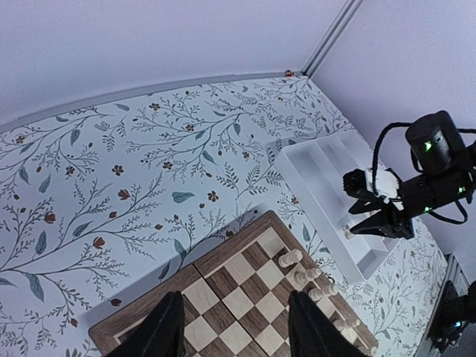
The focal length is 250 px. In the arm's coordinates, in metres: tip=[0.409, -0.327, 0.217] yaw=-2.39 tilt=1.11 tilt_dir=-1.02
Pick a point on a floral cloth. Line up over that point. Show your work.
Floral cloth: pixel (121, 190)
Spot straight below the gripper: (168, 320)
Offset right in the image ≈ -0.083 m
Offset up in the image ≈ 0.157 m
Image right, in the arm's axes = (cos(yaw), sin(yaw)) = (cos(-2.39), sin(-2.39)) = (-0.731, -0.683)
Image up, in the arm's axes = (-sin(yaw), cos(yaw)) = (0.683, -0.731)
Move = offset right * image right + offset up * image up = -0.083 * (-0.731, -0.683) + 0.157 * (0.683, -0.731) = (0.168, -0.058) m
New position = tip + move = (0.409, -0.327) + (0.168, -0.058) = (0.577, -0.385) m
Length of the move = sqrt(0.168^2 + (-0.058)^2) = 0.178 m
Lined up before moving (within 0.02 m)? 0.178 >= 0.02, so no
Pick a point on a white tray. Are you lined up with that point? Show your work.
White tray: pixel (313, 166)
Spot straight below the gripper: (168, 320)
Offset right in the image ≈ 0.242 m
Offset up in the image ≈ 0.281 m
Image right, in the arm's axes = (cos(yaw), sin(yaw)) = (cos(-2.39), sin(-2.39)) = (-0.731, -0.683)
Image up, in the arm's axes = (-sin(yaw), cos(yaw)) = (0.683, -0.731)
Move = offset right * image right + offset up * image up = 0.242 * (-0.731, -0.683) + 0.281 * (0.683, -0.731) = (0.015, -0.371) m
New position = tip + move = (0.409, -0.327) + (0.015, -0.371) = (0.424, -0.698) m
Length of the move = sqrt(0.015^2 + (-0.371)^2) = 0.371 m
Lined up (within 0.02 m)? 0.371 >= 0.02, so no
